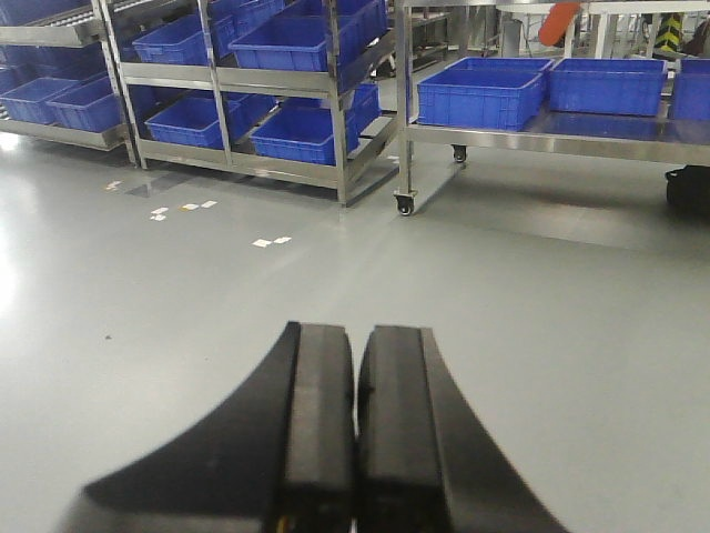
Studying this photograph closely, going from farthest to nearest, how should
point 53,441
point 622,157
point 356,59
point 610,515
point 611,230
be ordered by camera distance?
point 356,59 > point 611,230 > point 622,157 > point 53,441 > point 610,515

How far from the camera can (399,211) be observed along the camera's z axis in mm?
2233

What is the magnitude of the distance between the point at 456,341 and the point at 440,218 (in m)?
0.789

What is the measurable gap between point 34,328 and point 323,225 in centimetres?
105.6

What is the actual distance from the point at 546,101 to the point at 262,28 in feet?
4.132

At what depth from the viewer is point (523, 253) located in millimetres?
1894

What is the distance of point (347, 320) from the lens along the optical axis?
161.4cm

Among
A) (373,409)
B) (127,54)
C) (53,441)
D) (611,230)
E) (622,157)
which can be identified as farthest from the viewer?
(127,54)

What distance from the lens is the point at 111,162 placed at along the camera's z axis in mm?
3092

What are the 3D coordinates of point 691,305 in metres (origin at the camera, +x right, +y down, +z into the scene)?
(1.000, 0.183, 1.575)

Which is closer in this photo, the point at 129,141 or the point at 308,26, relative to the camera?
the point at 308,26

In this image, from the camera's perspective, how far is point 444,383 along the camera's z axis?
101 mm

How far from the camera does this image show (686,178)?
2045 millimetres

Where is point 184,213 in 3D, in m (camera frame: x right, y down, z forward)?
(-0.685, -0.123, 2.394)

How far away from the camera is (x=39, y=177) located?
295.2cm

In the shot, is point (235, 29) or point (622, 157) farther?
point (235, 29)

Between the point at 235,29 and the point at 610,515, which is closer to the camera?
the point at 610,515

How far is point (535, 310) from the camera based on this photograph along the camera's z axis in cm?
160.1

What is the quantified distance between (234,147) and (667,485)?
6.913ft

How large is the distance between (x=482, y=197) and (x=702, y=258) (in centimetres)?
83.4

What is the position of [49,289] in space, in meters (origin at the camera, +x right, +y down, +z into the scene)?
(-1.001, 0.162, 1.890)

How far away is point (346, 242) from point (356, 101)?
0.821m

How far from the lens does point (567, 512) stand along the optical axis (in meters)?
1.034
